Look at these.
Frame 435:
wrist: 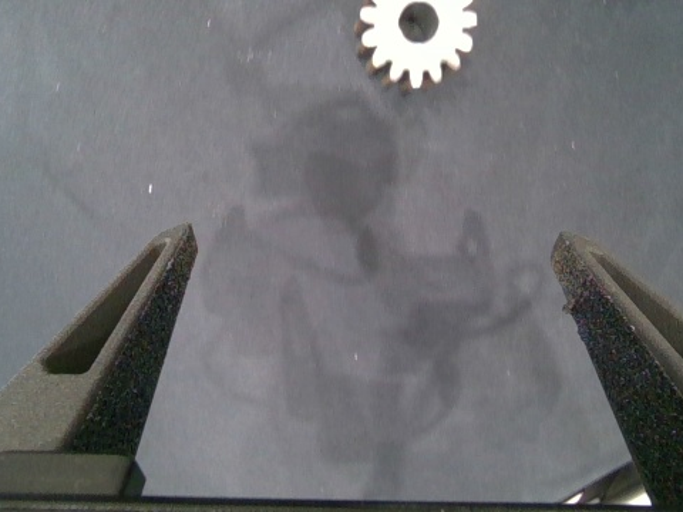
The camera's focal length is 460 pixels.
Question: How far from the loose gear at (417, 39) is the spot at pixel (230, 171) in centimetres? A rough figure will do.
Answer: 9

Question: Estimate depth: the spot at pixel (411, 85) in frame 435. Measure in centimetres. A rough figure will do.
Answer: 18

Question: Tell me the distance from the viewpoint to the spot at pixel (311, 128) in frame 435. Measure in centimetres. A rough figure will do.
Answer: 20

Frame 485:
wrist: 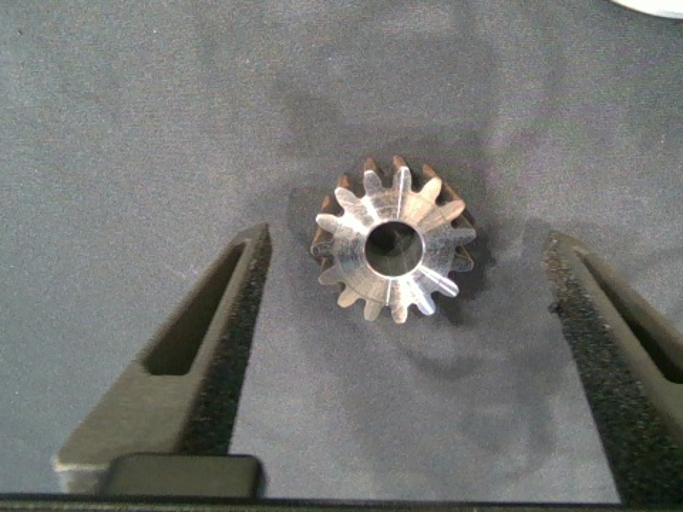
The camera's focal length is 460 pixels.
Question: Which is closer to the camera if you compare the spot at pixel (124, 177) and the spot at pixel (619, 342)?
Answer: spot at pixel (619, 342)

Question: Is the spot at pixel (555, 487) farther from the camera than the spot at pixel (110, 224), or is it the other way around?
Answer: spot at pixel (555, 487)

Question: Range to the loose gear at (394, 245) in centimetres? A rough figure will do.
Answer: 13

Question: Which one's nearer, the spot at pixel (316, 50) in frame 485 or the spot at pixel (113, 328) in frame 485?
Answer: spot at pixel (316, 50) in frame 485

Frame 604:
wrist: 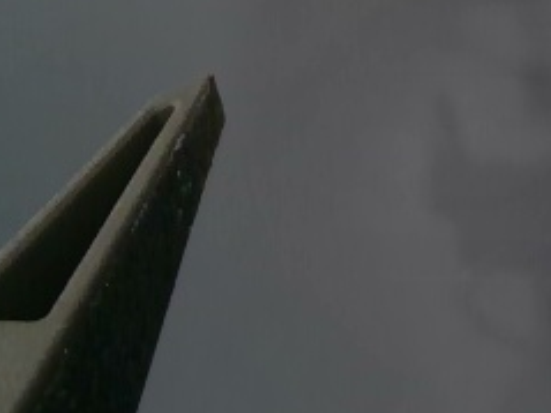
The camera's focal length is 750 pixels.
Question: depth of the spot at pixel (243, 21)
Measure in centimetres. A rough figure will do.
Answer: 36

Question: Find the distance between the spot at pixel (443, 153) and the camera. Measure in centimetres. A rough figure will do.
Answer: 34

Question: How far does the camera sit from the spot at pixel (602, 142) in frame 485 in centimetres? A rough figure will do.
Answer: 13

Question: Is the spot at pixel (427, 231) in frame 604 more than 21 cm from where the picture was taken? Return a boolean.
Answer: True

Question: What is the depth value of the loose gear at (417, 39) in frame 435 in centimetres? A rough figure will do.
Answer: 18

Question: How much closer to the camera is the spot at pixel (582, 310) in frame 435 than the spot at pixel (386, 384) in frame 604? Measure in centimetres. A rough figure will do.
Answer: 26

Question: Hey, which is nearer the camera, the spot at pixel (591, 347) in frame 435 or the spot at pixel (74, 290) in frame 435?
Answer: spot at pixel (591, 347) in frame 435

